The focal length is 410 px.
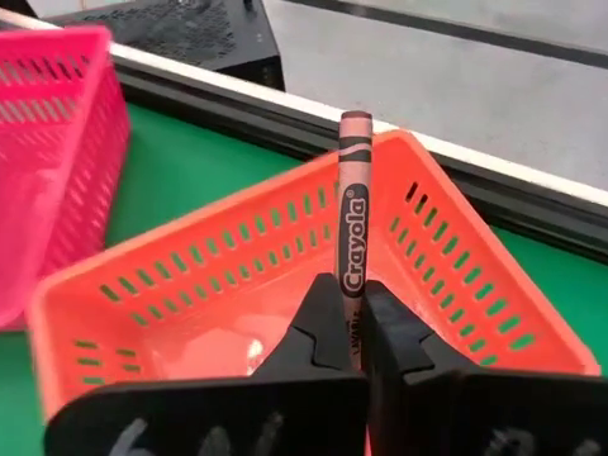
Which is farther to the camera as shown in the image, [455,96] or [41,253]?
[455,96]

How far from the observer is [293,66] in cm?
147.0

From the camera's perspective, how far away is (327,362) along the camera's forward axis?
64 millimetres

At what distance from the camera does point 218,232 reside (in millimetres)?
163

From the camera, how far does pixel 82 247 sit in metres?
0.190

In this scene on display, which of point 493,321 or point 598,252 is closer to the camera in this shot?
point 493,321

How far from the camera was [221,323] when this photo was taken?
0.194 meters

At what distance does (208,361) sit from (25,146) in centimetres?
18.2

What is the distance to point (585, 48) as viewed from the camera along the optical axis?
137.0 centimetres

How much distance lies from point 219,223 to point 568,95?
148.5cm

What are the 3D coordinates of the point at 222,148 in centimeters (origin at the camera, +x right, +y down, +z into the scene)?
(-4.9, -4.7, 24.6)

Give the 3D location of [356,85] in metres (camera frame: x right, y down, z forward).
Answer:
(0.179, -0.483, 1.392)

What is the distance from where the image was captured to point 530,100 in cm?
129.3

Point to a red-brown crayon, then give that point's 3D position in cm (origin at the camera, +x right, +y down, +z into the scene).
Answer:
(354, 217), at (1.2, -0.3, 10.2)

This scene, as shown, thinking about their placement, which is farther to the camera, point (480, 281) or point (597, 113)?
point (597, 113)

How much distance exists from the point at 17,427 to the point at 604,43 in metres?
1.806

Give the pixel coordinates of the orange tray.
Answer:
(281, 274)

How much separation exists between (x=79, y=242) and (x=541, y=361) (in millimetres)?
192

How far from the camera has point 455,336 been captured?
0.584ft
